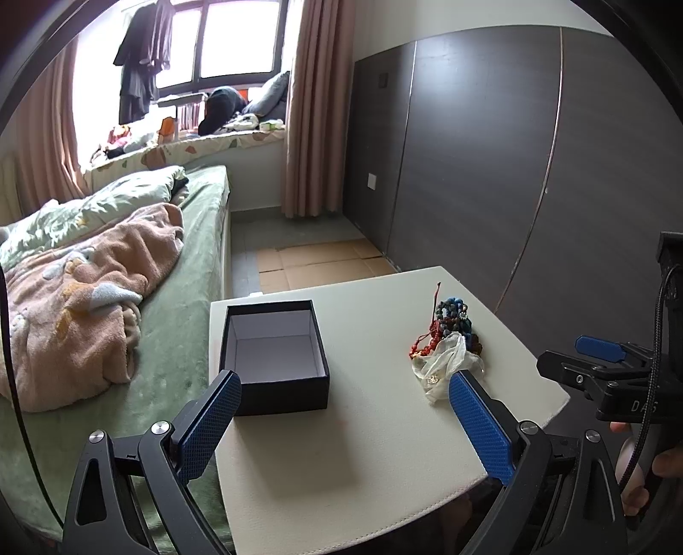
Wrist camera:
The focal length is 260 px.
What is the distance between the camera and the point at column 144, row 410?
21 centimeters
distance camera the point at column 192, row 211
70 centimeters
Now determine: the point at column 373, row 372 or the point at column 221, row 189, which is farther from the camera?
the point at column 221, row 189
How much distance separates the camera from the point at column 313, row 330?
29 centimeters
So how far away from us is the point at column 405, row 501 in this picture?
18 centimeters
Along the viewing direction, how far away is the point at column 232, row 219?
163 centimeters
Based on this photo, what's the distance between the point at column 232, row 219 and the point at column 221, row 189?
72 centimeters
